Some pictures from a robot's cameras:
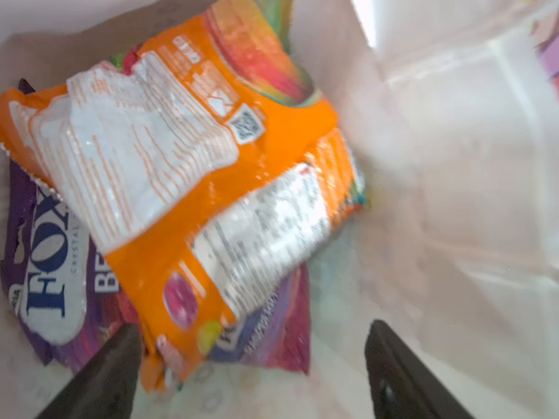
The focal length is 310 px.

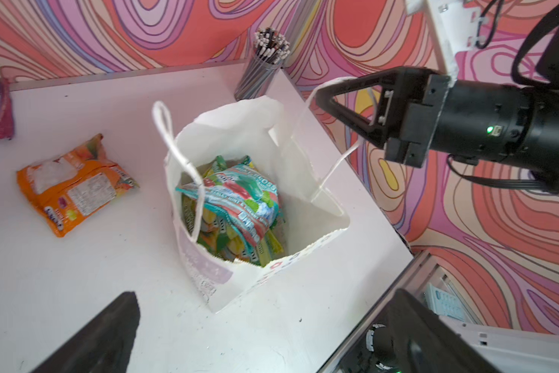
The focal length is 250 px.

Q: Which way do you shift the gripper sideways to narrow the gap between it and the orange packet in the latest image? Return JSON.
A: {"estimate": "left"}
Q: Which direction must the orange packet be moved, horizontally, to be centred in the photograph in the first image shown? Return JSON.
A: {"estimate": "right"}
